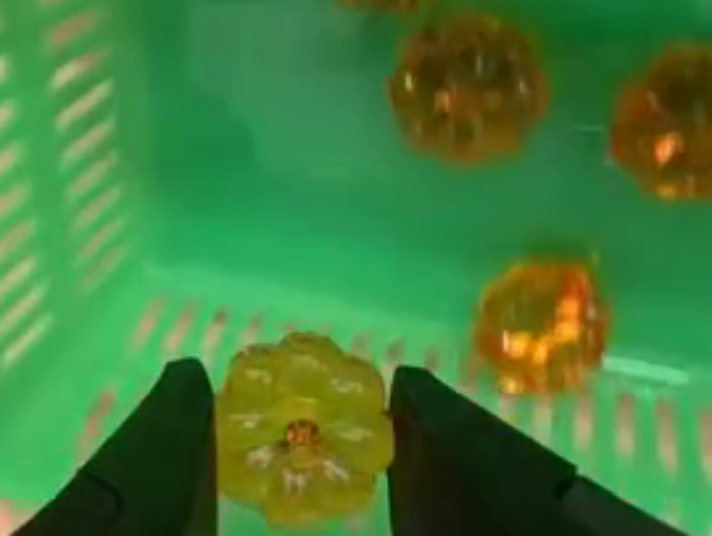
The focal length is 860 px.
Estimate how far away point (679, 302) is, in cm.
14.6
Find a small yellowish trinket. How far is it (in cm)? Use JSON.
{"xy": [304, 400], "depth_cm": 9.6}
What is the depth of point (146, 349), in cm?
16.7
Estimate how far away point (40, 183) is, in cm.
14.1
